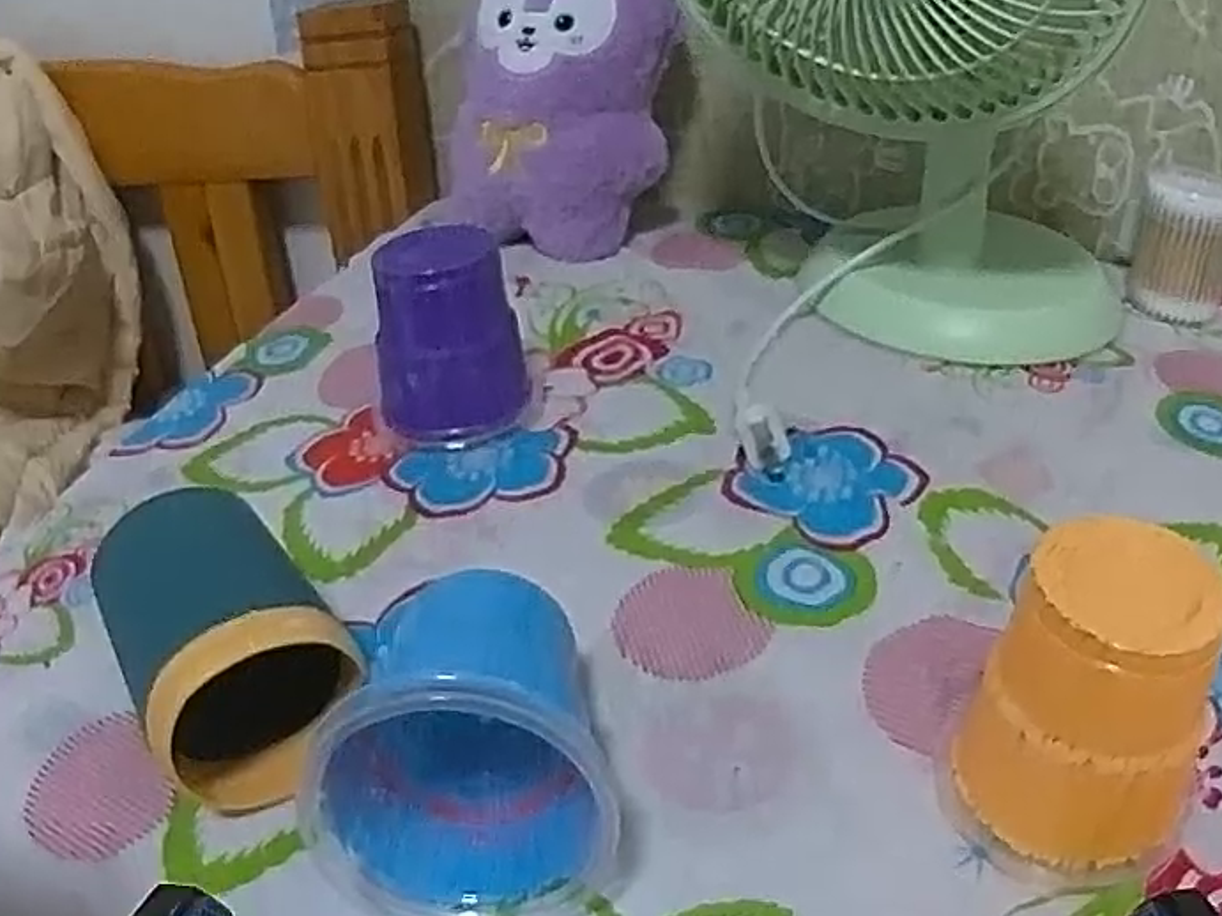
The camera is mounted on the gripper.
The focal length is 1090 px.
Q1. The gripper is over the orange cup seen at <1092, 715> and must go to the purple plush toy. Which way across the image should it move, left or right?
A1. left

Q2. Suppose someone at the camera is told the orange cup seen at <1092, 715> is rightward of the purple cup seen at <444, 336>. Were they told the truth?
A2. yes

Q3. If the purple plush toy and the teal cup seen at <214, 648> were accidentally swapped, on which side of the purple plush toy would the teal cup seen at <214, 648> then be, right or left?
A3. right

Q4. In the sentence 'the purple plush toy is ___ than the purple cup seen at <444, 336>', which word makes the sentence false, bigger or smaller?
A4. smaller

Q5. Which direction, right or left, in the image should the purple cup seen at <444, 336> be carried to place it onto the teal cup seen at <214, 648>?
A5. left

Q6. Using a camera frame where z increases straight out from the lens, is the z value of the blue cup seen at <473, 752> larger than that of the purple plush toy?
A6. no

